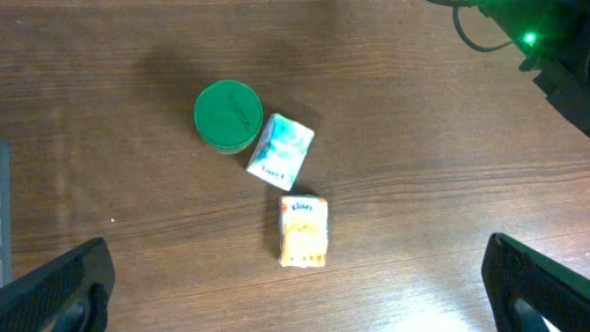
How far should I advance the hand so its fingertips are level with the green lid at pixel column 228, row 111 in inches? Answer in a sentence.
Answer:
The fingertips would draw even with the green lid at pixel column 228, row 111 after a forward move of 10.2 inches.
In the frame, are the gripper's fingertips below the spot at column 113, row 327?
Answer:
No.
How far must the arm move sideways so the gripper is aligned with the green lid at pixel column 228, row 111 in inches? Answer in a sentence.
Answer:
The side offset from the fingertips to the green lid at pixel column 228, row 111 works out to 2.7 inches to the left.
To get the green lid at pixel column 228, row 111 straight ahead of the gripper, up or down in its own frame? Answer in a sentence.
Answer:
In the gripper frame, the vertical direction toward the green lid at pixel column 228, row 111 is down.
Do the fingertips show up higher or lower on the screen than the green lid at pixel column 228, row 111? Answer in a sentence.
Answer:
The fingertips are lower in the photo.
